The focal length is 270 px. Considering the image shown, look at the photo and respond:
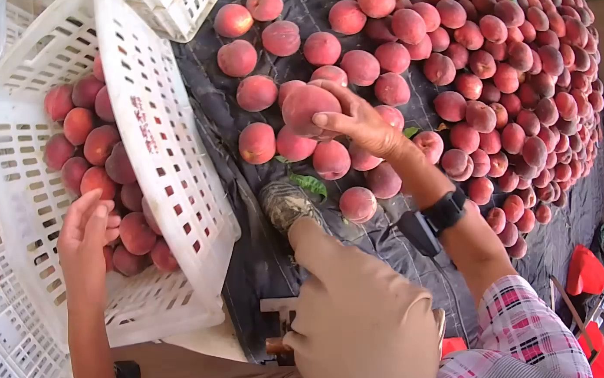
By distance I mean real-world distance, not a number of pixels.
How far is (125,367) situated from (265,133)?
1.462 feet

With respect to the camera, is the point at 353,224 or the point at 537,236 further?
the point at 537,236

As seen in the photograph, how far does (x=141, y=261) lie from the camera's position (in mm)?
435

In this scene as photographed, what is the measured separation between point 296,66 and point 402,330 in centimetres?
54.3

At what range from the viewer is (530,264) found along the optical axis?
729mm

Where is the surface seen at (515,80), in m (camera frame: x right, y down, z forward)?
(0.555, -0.292, 0.481)

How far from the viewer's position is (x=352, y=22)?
0.48 meters

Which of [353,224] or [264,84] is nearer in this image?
[264,84]

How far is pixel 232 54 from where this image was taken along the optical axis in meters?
0.46

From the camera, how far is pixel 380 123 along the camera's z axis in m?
0.32

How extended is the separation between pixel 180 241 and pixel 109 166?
247 millimetres

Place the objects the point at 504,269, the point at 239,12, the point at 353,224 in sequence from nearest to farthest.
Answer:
the point at 504,269 → the point at 239,12 → the point at 353,224

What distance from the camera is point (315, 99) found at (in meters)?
0.31

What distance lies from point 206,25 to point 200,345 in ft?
2.69

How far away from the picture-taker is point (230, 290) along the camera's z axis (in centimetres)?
55.1

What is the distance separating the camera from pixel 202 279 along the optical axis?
0.27 meters

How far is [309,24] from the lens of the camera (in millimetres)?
522

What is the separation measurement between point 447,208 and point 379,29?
0.42m

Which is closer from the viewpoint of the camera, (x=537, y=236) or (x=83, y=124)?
(x=83, y=124)

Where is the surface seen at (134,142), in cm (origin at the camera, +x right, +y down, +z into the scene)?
(-17.6, -5.3, 24.0)

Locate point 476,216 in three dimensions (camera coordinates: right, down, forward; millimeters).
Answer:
(229, 31, 295)

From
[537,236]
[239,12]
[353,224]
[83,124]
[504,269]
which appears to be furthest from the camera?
[537,236]

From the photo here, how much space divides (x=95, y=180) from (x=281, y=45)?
43.9 cm
